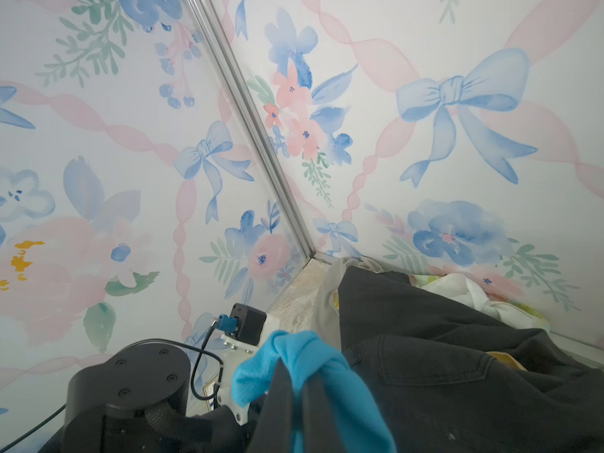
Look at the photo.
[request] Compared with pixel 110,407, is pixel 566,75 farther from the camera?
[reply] Yes.
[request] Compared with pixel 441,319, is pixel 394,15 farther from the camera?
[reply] No.
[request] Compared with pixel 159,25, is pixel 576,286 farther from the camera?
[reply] No.
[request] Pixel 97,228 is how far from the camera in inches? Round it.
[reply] 16
